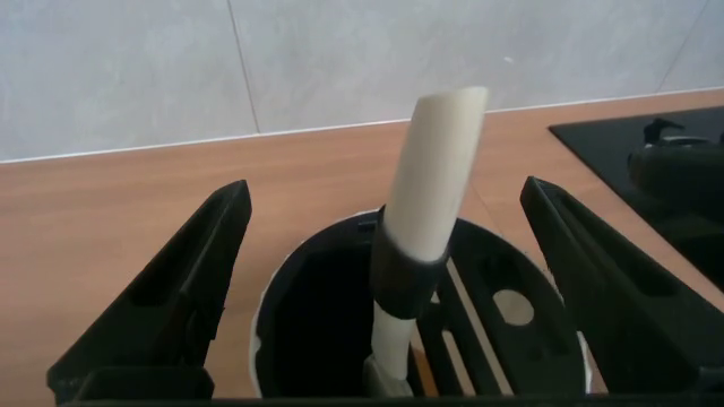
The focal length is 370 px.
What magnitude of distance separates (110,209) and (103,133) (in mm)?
198

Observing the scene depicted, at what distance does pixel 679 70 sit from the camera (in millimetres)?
781

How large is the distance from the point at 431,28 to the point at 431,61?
59 mm

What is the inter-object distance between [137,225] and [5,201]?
205 mm

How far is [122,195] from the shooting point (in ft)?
1.76

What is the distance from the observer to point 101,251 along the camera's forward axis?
0.45 meters

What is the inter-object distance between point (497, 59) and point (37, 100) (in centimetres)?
78.8

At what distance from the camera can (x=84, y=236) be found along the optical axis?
472 mm

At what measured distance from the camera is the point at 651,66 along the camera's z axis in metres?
0.76

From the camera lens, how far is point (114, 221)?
19.46 inches

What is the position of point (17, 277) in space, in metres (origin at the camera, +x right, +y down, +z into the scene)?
(-0.400, 0.083, 0.421)

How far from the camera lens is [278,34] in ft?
1.94

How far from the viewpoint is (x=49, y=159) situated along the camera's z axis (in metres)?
0.59

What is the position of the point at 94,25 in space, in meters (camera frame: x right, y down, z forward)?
(-0.388, -0.264, 0.528)

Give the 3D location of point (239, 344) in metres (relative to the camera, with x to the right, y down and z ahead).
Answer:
(-0.125, 0.141, 0.374)

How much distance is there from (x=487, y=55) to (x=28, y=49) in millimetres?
742

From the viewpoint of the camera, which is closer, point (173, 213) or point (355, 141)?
point (173, 213)

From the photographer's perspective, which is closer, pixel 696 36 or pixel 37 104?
pixel 37 104

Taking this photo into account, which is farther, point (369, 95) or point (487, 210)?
point (369, 95)

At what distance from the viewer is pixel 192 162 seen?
1.971 ft

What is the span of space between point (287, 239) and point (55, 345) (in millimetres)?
263
